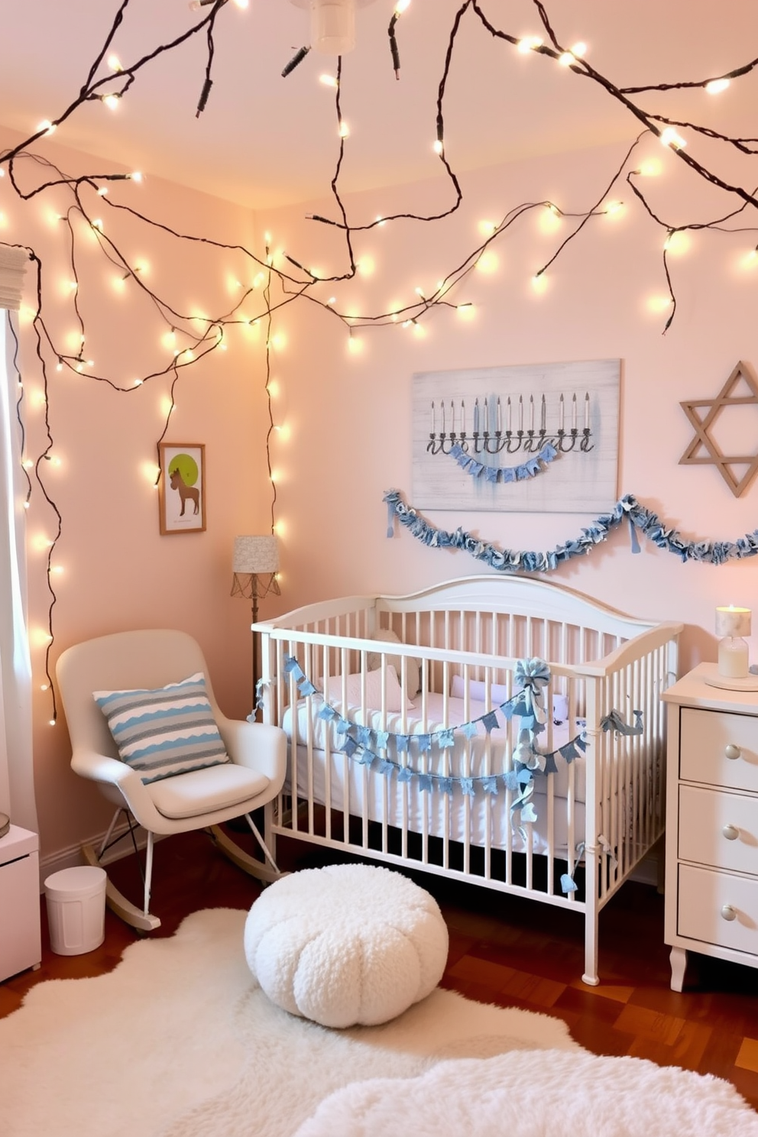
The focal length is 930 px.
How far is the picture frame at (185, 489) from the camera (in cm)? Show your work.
Opposite edges: (181, 443), (183, 533)
Actual size ≈ 34.9 cm
Apparent size = √((183 - 181)² + (533 - 443)²) = 90 px
Depth = focal length · actual size / apparent size = 930 · 34.9 / 90 = 360.6 cm
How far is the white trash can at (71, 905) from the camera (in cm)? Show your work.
Opposite edges: (75, 867), (75, 955)
Actual size ≈ 25.8 cm
Apparent size = 955 - 867 = 88 px
Depth = focal length · actual size / apparent size = 930 · 25.8 / 88 = 272.7 cm
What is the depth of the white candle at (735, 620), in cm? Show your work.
Opposite edges: (715, 621), (751, 621)
Actual size ≈ 10.0 cm
Apparent size = 751 - 715 = 36 px
Depth = focal length · actual size / apparent size = 930 · 10.0 / 36 = 258.3 cm
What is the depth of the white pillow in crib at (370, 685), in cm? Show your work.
Opposite edges: (320, 690), (397, 675)
Actual size ≈ 27.6 cm
Apparent size = √((397 - 320)² + (690 - 675)²) = 78 px
Depth = focal length · actual size / apparent size = 930 · 27.6 / 78 = 329.1 cm
